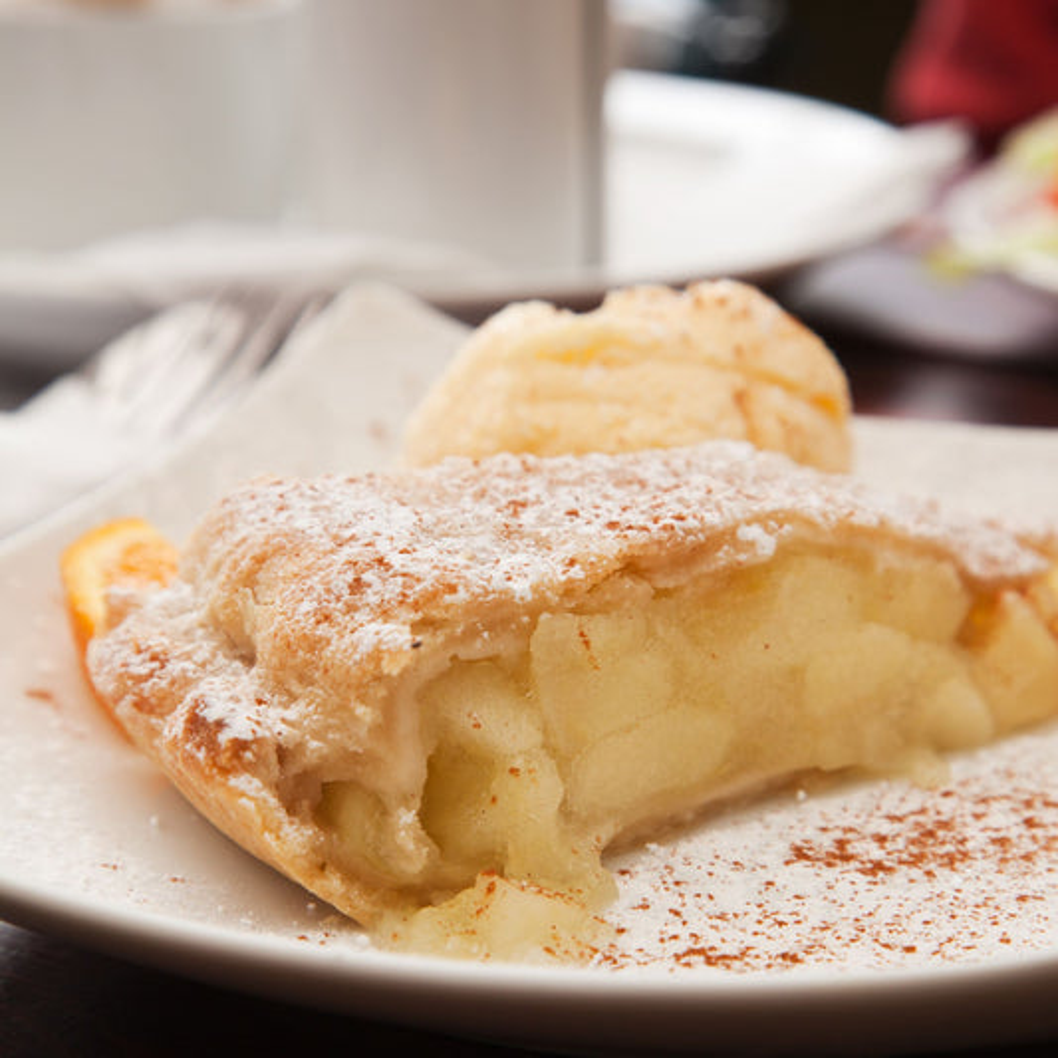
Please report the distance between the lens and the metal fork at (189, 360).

about 0.398 meters

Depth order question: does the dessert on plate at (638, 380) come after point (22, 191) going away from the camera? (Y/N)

N

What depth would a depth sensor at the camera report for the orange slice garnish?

about 0.285 meters

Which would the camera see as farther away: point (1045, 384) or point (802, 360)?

point (1045, 384)

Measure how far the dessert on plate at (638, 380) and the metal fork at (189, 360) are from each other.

about 0.123 meters

